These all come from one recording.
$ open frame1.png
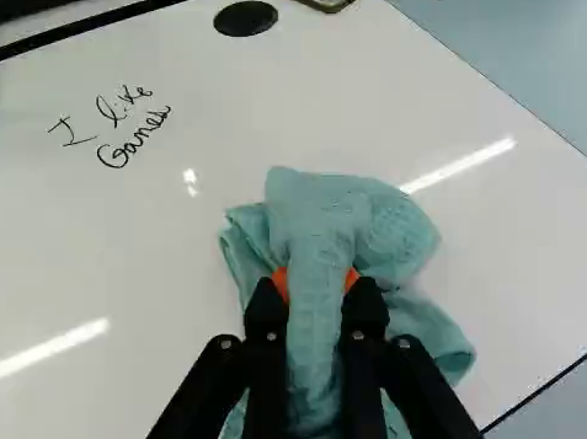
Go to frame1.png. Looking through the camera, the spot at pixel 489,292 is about 20.3 centimetres away.
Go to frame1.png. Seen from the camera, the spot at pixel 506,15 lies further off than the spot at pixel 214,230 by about 142.6 centimetres.
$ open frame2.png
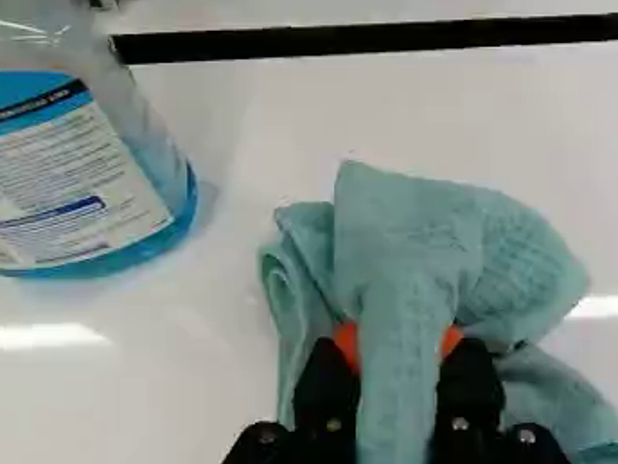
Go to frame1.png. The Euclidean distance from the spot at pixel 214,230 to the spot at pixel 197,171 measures 6.8 centimetres.
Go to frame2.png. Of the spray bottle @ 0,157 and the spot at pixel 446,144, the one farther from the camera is the spot at pixel 446,144.
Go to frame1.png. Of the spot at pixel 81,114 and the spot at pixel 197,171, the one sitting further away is the spot at pixel 81,114.
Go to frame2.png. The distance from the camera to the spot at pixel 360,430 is 10.9 centimetres.
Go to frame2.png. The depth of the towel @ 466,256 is 14.4 centimetres.
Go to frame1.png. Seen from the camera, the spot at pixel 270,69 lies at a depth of 35.0 centimetres.
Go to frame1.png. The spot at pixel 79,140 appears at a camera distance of 31.8 centimetres.
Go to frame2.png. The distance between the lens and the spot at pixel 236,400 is 19.9 centimetres.
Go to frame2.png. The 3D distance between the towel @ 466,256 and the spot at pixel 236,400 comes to 12.3 centimetres.
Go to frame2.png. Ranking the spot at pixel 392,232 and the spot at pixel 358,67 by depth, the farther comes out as the spot at pixel 358,67.
